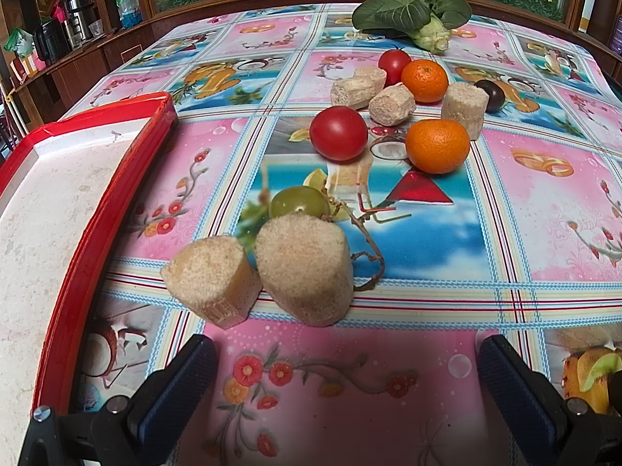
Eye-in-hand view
range the green grape seen at (x=296, y=198) to the red tomato seen at (x=339, y=134) (cm): 5
grip width for the red tomato seen at (x=339, y=134) (cm): 3
